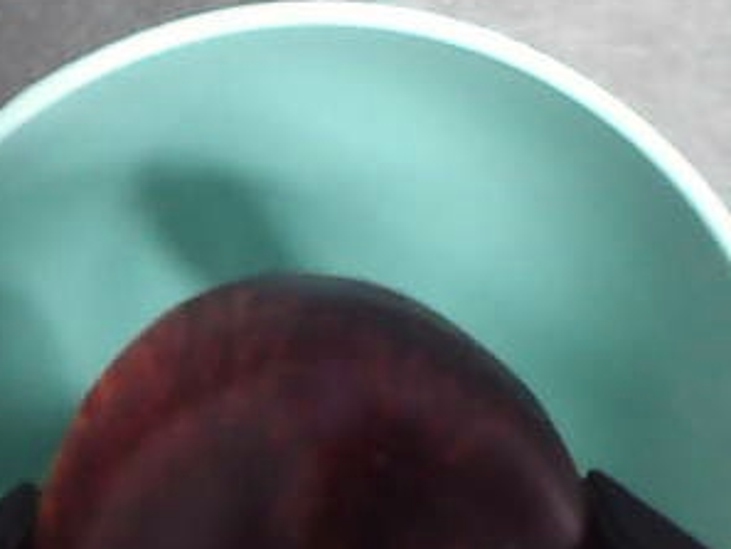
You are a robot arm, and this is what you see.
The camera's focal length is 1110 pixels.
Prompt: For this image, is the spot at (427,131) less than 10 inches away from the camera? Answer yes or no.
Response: yes

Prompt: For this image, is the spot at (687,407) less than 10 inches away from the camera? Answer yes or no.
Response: yes

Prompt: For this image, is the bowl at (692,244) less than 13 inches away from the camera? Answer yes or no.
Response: yes

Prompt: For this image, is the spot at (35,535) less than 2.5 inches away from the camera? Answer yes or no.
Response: no

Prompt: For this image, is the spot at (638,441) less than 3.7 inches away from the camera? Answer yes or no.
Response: no

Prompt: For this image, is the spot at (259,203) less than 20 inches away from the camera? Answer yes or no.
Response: yes

